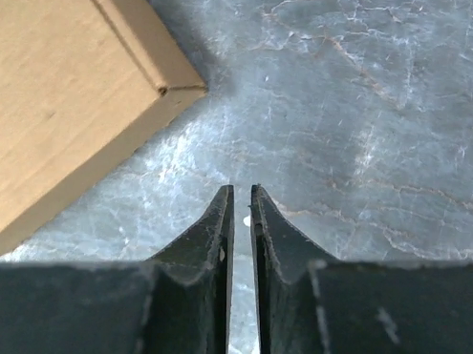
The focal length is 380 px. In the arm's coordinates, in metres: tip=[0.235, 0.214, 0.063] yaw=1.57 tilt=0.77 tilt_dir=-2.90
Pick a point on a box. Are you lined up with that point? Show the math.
Box: pixel (64, 71)
Going straight down, the gripper lands at: (263, 171)
Error right in the image ≈ -0.075 m
Error up in the image ≈ 0.051 m
Image right, in the arm's axes = (cos(yaw), sin(yaw)) = (cos(1.57), sin(1.57)) = (0.001, 1.000)
Image up, in the arm's axes = (-sin(yaw), cos(yaw)) = (-1.000, 0.001)
Move = error right × image right + error up × image up = -0.075 × (0.001, 1.000) + 0.051 × (-1.000, 0.001) = (-0.051, -0.075) m
New position = tip + move = (0.235, 0.214) + (-0.051, -0.075) = (0.184, 0.139) m
Length of the move = √((-0.051)² + (-0.075)²) = 0.091 m
Lined up (within 0.02 m)? 0.091 ≥ 0.02, so no
